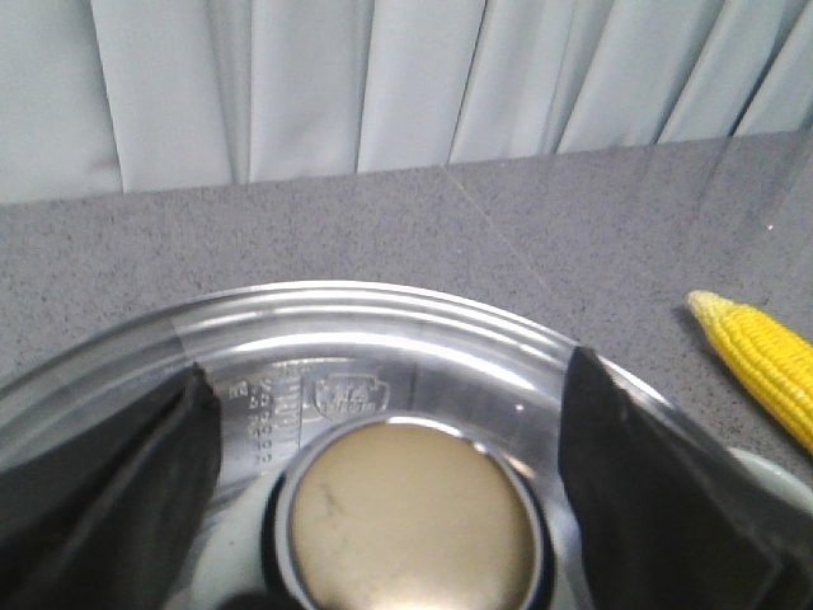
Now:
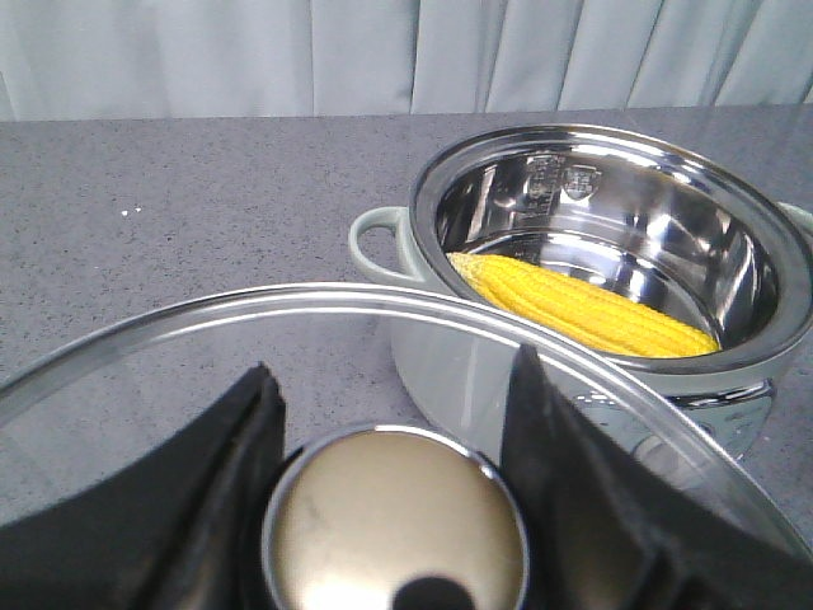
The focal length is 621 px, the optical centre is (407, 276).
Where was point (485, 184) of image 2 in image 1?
hidden
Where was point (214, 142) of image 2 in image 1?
out of view
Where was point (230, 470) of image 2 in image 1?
on the gripper
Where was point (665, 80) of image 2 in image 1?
[494, 126]
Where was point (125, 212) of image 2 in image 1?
out of view
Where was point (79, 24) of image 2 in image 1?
out of view
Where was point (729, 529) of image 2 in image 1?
on the gripper
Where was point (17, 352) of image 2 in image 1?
out of view
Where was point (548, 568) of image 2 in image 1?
on the gripper
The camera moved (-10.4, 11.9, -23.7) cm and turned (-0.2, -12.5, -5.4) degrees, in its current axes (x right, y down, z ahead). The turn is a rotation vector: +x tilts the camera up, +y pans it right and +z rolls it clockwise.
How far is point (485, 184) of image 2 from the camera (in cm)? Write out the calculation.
Same point in image 1: hidden, so can't triangulate
Depth by eye ≈ 43.7 cm
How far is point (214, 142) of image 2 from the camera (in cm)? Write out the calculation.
Same point in image 1: out of view, so can't triangulate
Depth by eye ≈ 67.4 cm
